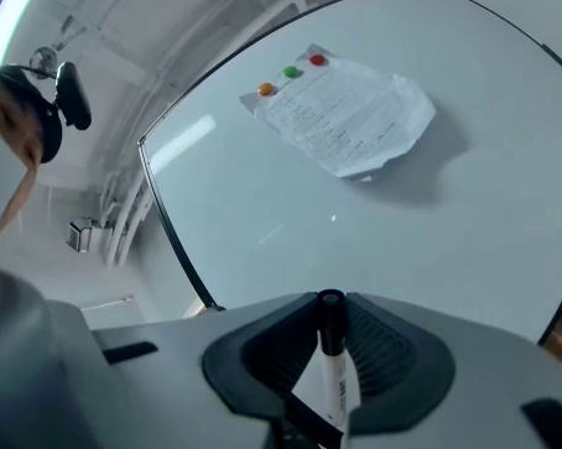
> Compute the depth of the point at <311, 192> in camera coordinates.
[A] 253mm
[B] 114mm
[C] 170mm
A
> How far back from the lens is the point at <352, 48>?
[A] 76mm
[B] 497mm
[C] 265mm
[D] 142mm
C
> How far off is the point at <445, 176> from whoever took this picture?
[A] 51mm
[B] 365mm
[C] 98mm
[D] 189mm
D
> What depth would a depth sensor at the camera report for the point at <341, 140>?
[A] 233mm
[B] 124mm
A
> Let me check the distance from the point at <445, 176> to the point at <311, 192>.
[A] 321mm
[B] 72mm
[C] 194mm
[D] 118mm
C
